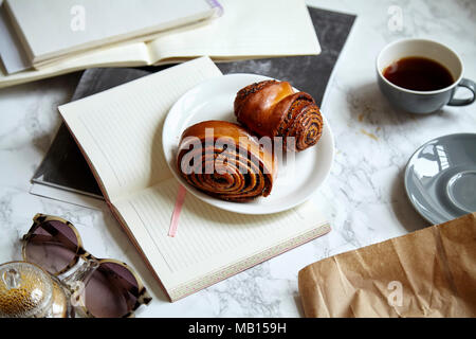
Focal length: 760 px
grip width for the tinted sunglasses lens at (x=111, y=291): 5 centimetres
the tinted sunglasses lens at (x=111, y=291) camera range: 70 centimetres
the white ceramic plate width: 17 centimetres
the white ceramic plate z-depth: 79 centimetres
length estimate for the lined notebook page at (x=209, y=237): 18 centimetres
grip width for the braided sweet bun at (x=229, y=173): 9 centimetres
